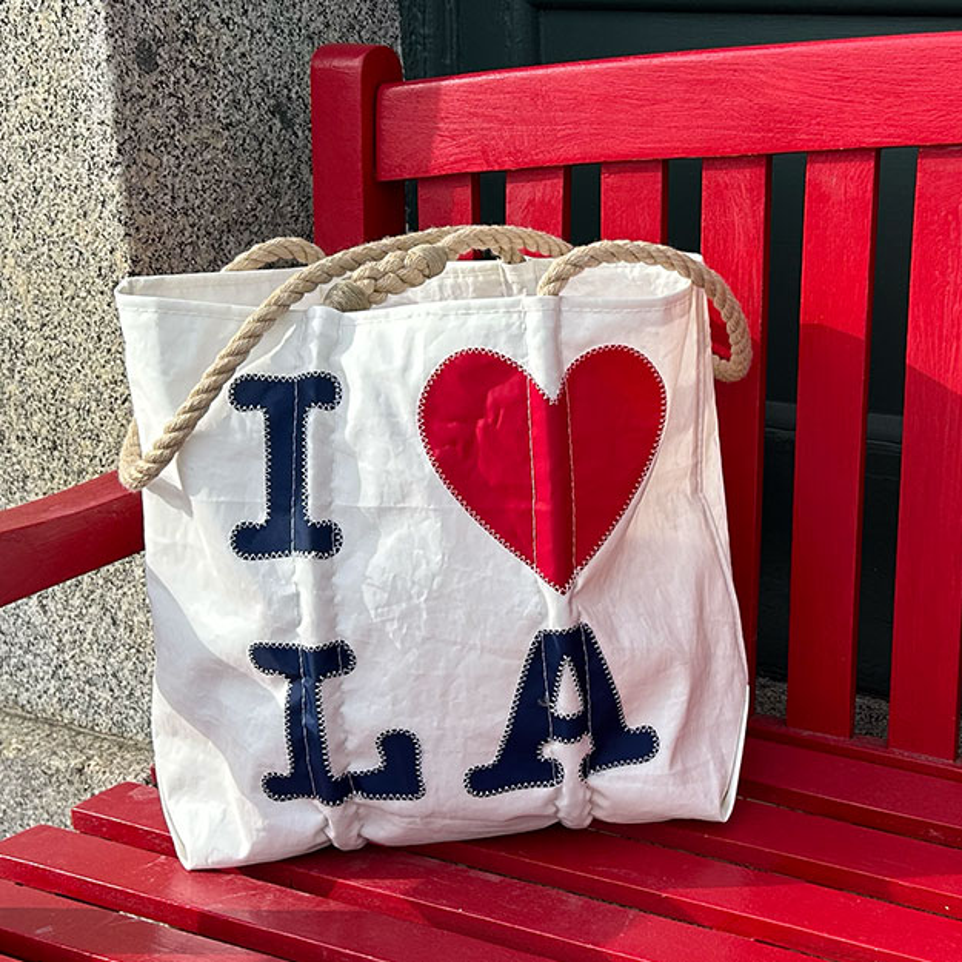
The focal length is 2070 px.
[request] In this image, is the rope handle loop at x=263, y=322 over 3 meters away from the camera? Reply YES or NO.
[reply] NO.
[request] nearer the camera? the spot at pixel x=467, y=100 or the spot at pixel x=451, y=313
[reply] the spot at pixel x=451, y=313
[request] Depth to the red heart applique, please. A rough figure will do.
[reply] About 1.3 meters from the camera.
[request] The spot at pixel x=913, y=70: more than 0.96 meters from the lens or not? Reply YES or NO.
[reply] YES.
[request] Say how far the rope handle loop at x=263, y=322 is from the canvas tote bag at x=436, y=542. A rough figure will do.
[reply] Straight line: 0.2 meters.
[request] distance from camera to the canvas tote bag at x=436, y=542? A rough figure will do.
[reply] Roughly 1.3 meters from the viewpoint.
